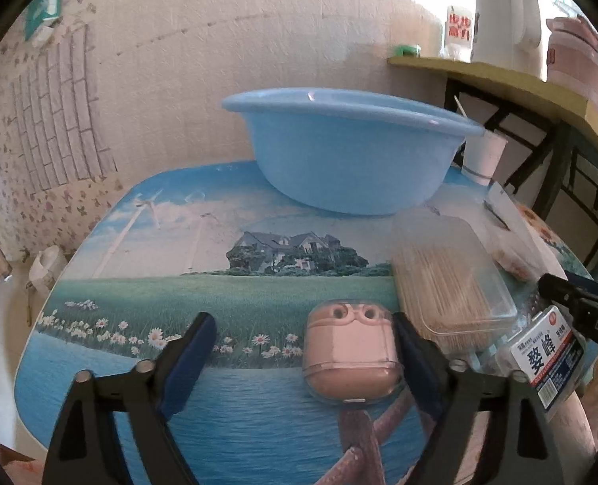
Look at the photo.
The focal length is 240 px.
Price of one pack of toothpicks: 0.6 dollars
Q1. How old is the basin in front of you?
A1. I can't tell its age from this photo.

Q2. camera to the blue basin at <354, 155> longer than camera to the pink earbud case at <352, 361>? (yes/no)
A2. Yes.

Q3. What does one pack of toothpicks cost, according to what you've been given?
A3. One pack of toothpicks costs 0.6 dollars.

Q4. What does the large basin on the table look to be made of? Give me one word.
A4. Plastic

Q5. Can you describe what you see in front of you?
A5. A table printed with a landscape picture holds a big blue basin, a small pink case between my gripper's fingers, a clear container of thin sticks and a few other items.

